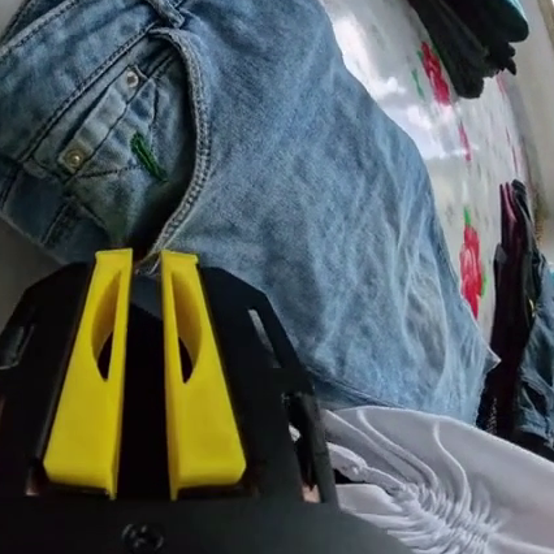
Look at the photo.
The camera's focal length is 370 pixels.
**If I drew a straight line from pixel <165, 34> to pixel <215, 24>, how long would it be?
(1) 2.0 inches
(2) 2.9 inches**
(1)

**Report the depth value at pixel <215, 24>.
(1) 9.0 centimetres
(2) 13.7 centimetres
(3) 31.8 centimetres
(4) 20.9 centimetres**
(4)

